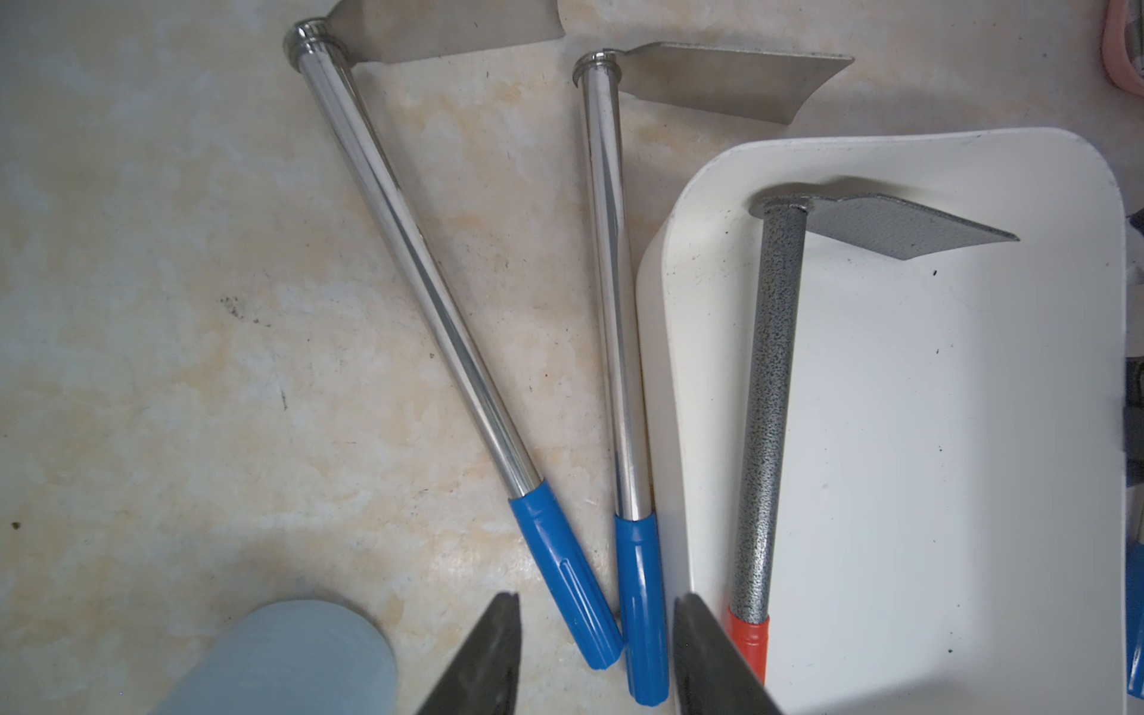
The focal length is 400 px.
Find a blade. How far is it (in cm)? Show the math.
Location: (387, 31)
Endpoints: (333, 31), (563, 31)
Apparent span = 563 - 333 = 230 px
Actual span ≈ 11.7 cm
Distance = focal length · actual span / apparent span = 400 · 11.7 / 230 = 20.3 cm
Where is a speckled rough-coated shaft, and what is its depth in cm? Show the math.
Location: (784, 217)
Endpoints: (750, 622), (785, 203)
Apparent span = √((785 - 750)² + (622 - 203)²) = 420 px
Actual span ≈ 22.0 cm
Distance = focal length · actual span / apparent span = 400 · 22.0 / 420 = 21.0 cm
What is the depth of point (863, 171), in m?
0.190
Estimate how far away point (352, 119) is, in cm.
19.6
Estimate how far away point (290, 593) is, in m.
0.227
